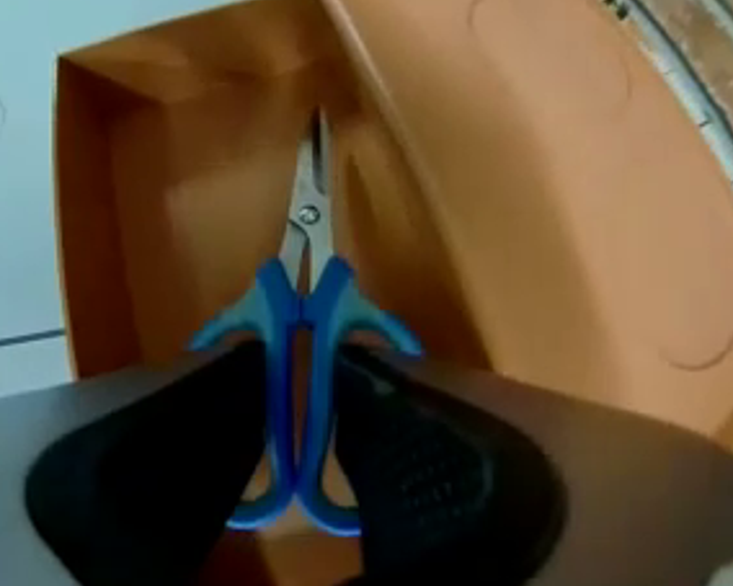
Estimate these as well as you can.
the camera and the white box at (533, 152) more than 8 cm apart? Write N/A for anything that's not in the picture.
N/A
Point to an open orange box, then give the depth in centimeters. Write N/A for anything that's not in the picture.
(148, 181), 16.1 cm
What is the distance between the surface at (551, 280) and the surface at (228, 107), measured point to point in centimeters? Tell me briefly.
They're about 16.4 cm apart.
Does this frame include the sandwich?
No
